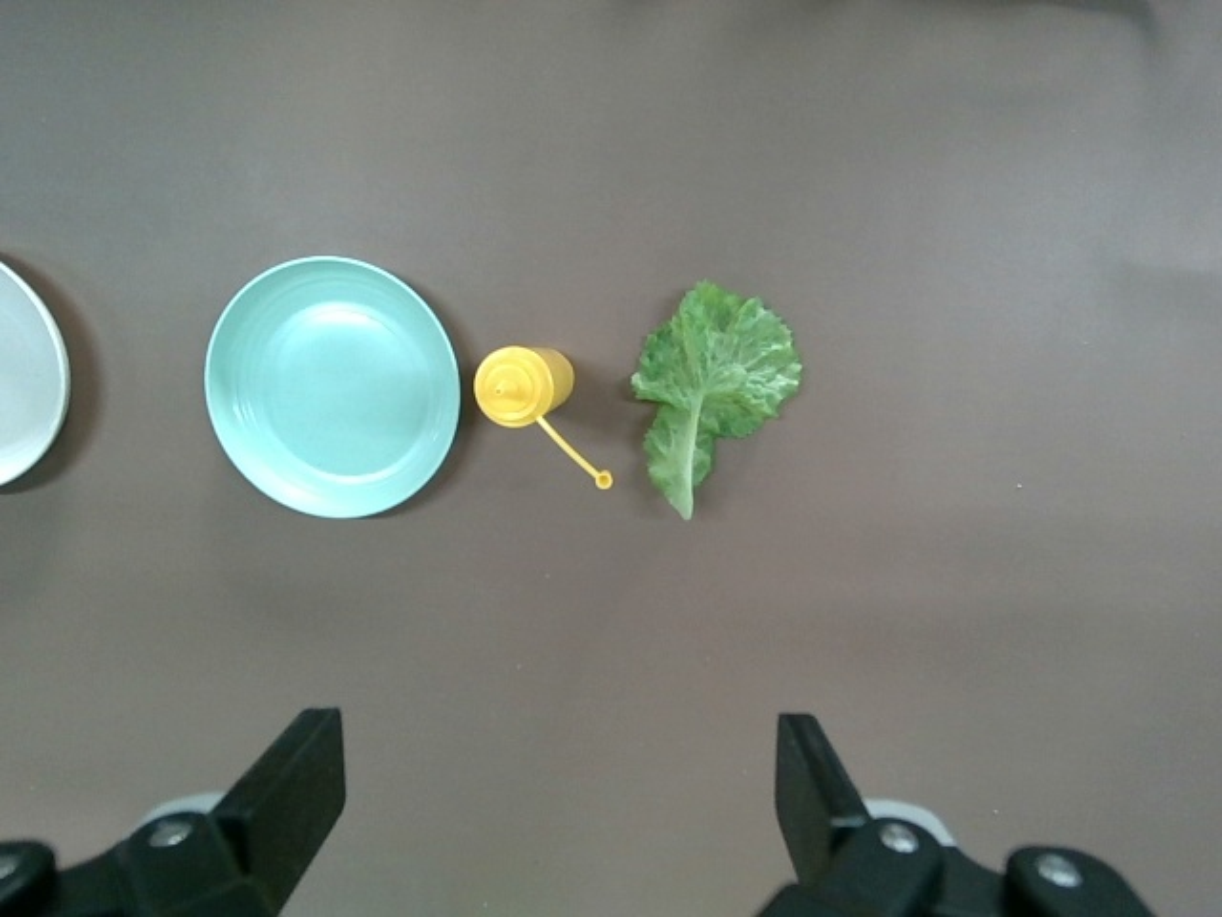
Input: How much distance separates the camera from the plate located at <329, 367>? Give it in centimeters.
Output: Around 57.9 centimeters.
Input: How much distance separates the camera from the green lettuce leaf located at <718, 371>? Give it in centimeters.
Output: Around 55.1 centimeters.
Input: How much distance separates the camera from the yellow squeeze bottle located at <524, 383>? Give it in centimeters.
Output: Around 42.9 centimeters.
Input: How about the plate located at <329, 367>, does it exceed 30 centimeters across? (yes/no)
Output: No.
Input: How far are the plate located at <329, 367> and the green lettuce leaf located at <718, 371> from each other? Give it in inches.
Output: Around 11.9 inches.
